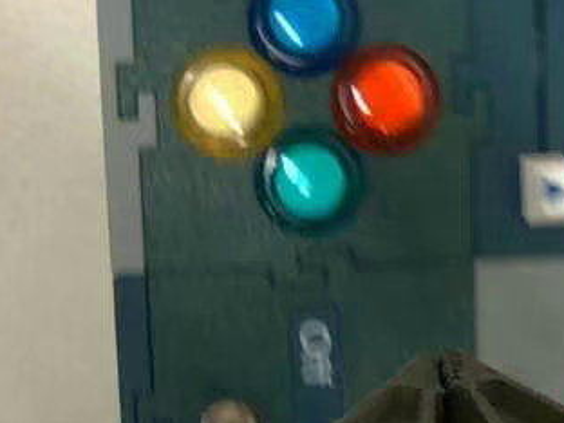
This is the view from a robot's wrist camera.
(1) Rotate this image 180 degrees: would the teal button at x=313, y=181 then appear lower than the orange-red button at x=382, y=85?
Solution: no
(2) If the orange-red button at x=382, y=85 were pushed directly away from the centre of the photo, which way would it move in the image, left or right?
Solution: right
